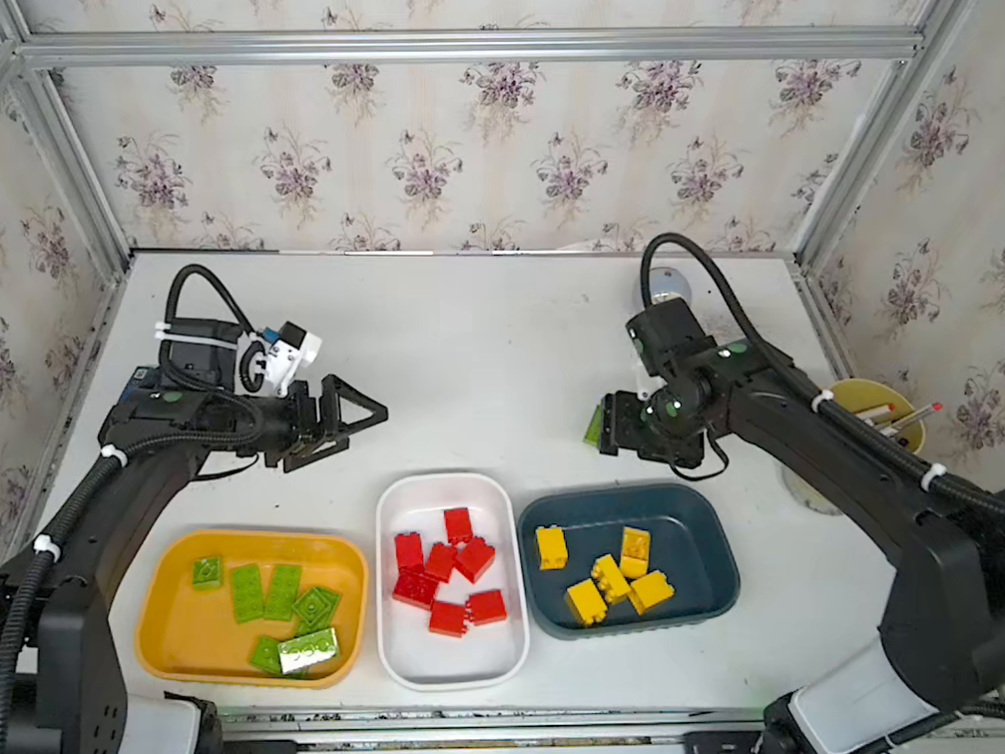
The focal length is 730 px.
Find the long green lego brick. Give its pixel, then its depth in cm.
(248, 581), 86.6 cm
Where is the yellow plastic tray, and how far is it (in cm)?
(188, 633), 83.3 cm
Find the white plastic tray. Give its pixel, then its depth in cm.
(452, 544), 89.9 cm
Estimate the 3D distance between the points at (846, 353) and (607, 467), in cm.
49.9
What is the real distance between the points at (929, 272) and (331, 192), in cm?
89.7
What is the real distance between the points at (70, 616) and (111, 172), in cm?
91.8
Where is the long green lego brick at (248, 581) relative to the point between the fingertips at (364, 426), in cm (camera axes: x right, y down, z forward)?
-14.5, 19.2, 5.9
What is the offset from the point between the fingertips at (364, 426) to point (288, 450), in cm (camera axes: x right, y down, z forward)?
-6.7, 1.3, -8.0
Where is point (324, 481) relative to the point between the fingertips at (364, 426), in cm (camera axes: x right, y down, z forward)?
-7.1, 9.6, 16.6
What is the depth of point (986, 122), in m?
0.91
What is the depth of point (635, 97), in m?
1.10
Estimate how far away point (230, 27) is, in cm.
101.3
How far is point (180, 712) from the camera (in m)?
0.62
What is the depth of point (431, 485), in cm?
90.4
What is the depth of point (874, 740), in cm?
59.8
